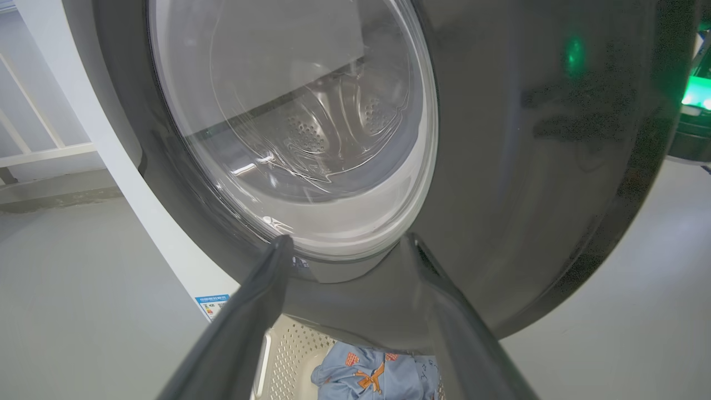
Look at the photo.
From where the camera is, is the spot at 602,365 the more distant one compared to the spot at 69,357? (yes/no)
No.
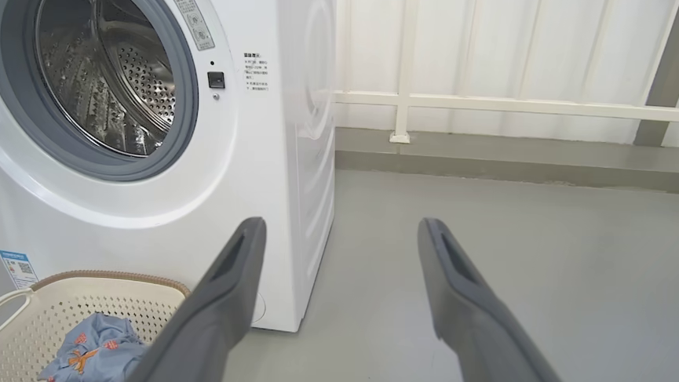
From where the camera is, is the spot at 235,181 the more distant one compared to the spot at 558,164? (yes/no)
No.
